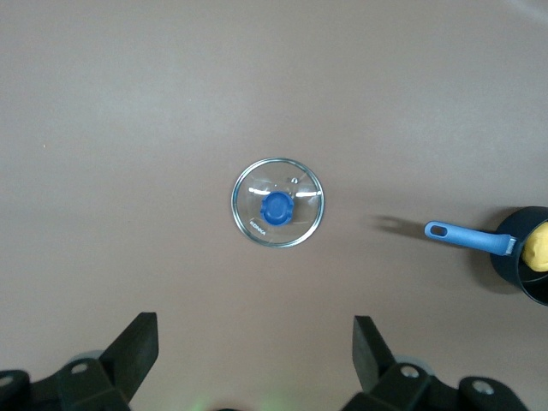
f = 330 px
If the robot exchanged the positions of the blue knob and the yellow potato, would the yellow potato appear on the right or left of the blue knob?
left

Suppose the image is mirrored across its horizontal midline. Is the yellow potato then left or right of centre?
right

